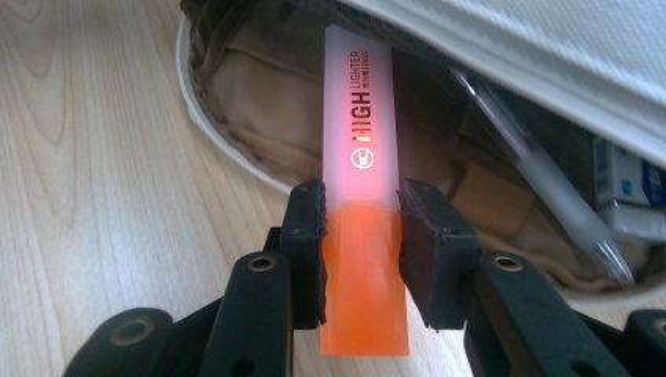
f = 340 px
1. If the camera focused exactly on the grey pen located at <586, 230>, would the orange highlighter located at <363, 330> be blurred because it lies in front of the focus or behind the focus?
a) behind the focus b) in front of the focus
b
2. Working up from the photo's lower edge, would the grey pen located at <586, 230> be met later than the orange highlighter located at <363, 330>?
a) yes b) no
a
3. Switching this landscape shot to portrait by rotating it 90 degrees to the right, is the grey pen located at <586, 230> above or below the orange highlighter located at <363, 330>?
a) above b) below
b
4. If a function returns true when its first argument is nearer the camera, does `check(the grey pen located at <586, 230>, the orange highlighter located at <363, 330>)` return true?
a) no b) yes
a
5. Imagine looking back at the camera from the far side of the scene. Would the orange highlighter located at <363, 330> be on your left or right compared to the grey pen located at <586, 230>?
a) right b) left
a
